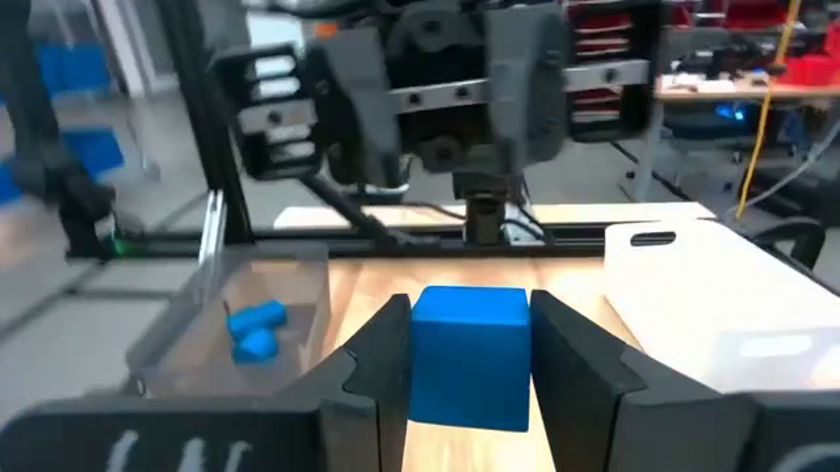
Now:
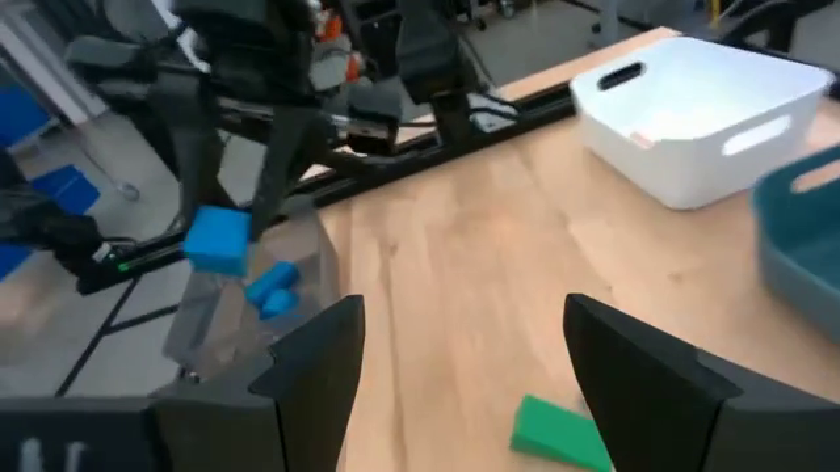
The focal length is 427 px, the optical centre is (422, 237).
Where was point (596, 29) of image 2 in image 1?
[630, 175]
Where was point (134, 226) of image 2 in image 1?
[142, 203]
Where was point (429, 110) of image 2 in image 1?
[464, 205]
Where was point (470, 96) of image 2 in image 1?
[508, 205]
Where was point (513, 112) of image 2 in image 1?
[542, 233]
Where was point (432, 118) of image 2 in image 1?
[464, 213]
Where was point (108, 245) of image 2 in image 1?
[113, 218]
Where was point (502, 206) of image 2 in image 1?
hidden
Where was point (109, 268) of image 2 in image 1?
[107, 242]
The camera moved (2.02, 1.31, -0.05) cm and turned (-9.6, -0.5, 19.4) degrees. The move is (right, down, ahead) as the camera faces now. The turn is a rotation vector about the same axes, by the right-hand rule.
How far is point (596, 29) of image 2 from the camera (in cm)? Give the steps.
Same point in image 1: (630, 175)
Lens distortion: small
With the camera's turn undone = (630, 175) rotated by (9.6, 0.5, -19.4) degrees = (599, 29)
Parallax in x = 599 − 596 = 3 px, too small to triangulate
Depth ≈ 291.7 cm
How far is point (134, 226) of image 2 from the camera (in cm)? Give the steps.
Same point in image 1: (142, 203)
Lens distortion: small
With the camera's turn undone = (142, 203) rotated by (9.6, 0.5, -19.4) degrees = (137, 227)
Parallax in x = 137 − 134 = 3 px, too small to triangulate
Depth ≈ 294.5 cm
